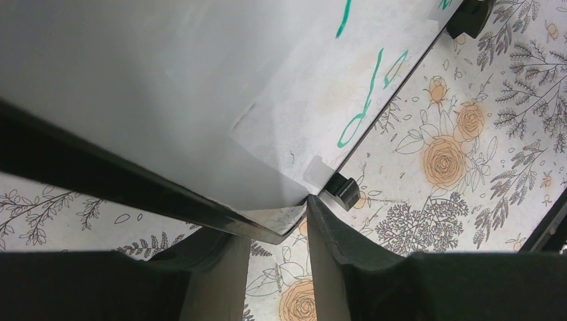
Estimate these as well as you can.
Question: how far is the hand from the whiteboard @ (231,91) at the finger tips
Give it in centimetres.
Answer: 10.7 centimetres

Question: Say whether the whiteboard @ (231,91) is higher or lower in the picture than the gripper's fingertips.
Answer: higher

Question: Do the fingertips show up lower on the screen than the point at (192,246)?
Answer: no

